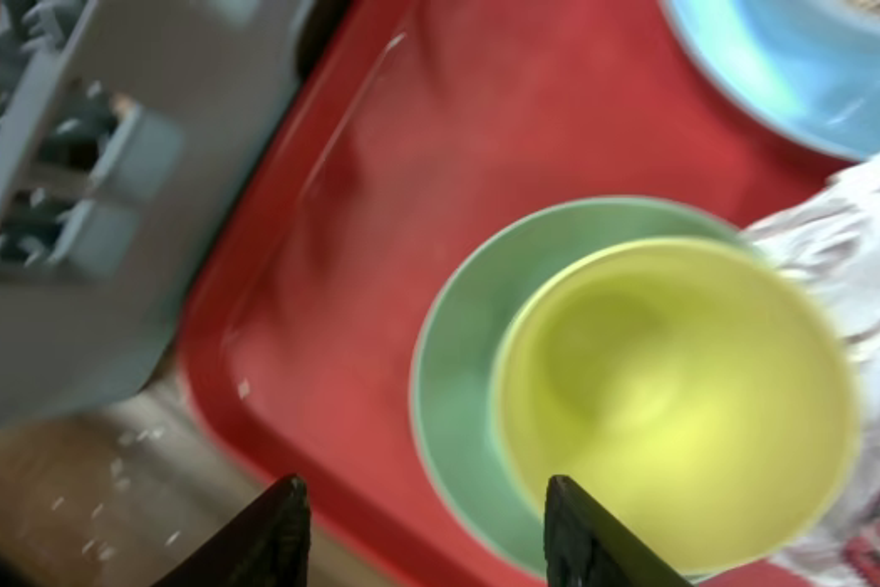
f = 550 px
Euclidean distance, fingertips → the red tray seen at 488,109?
6.3 in
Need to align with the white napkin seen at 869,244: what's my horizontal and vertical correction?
right by 5.4 in / up by 0.7 in
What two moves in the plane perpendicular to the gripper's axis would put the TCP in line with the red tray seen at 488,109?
right by 0.9 in / up by 2.0 in
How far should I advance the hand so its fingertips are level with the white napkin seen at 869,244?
3.5 in
